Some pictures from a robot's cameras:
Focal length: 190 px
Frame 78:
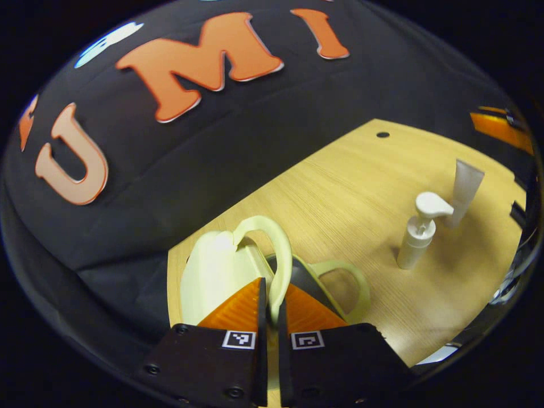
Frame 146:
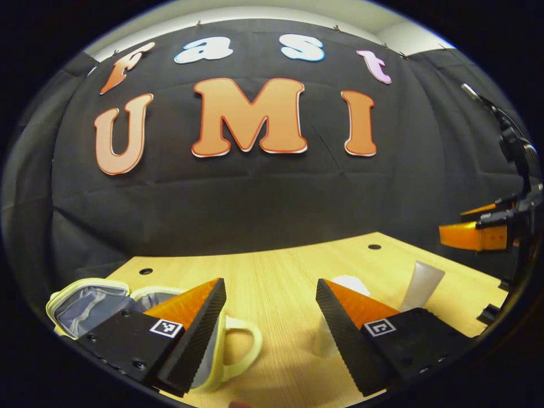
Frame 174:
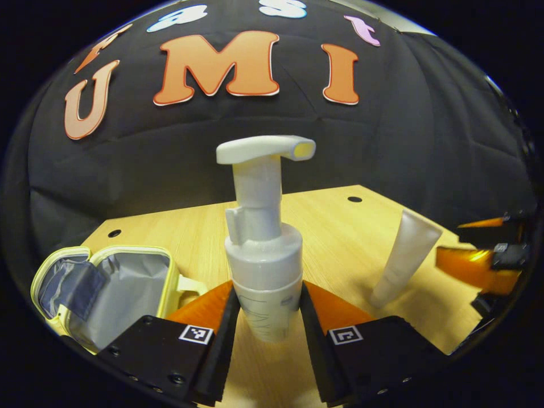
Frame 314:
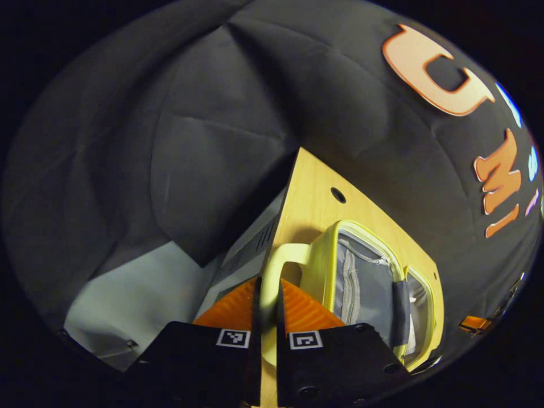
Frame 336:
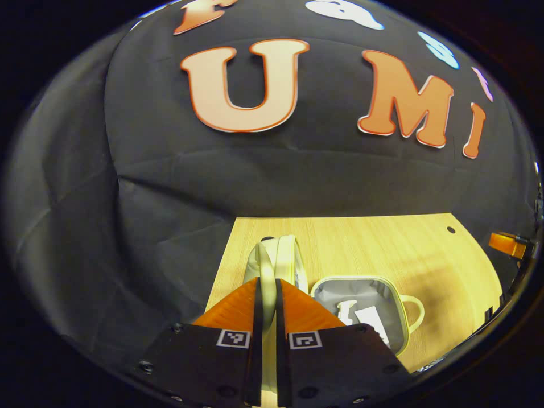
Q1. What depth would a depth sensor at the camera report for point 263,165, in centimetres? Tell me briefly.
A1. Somewhere near 55.1 cm.

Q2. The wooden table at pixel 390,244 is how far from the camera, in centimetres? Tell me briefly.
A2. It's 54.2 cm away.

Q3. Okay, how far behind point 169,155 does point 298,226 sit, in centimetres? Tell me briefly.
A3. Depth difference is 15.5 cm.

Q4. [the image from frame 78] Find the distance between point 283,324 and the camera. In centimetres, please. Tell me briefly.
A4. Depth: 7.4 cm.

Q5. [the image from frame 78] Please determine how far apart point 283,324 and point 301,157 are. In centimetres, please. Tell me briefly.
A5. The distance is about 42.8 cm.

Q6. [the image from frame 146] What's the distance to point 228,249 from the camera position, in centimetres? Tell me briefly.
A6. Somewhere near 62.7 cm.

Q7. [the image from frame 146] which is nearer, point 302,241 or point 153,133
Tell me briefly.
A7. The nearer one is point 153,133.

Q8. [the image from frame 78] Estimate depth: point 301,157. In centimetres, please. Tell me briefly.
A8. 44.4 cm or so.

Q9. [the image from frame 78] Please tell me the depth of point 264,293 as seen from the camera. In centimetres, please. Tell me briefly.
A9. Point 264,293 sits about 10.6 cm away.

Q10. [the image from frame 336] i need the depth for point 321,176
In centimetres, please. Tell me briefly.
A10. It's roughly 54.2 cm from the lens.

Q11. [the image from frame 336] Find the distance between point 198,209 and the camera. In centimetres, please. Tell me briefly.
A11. The depth is 70.3 cm.

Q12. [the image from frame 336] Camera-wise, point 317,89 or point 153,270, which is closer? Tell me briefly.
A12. Point 317,89, I think.

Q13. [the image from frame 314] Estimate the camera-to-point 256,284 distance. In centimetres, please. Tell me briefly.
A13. It's about 12.9 cm away.

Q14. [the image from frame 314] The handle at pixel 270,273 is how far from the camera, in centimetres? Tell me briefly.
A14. Around 13.2 cm.

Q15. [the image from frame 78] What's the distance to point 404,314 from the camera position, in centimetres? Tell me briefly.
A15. Point 404,314 sits about 12.6 cm away.

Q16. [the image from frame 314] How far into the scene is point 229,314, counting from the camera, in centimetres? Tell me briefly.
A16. Close to 8.9 cm.

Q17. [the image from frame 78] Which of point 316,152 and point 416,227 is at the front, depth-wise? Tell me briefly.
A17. Going with point 416,227.

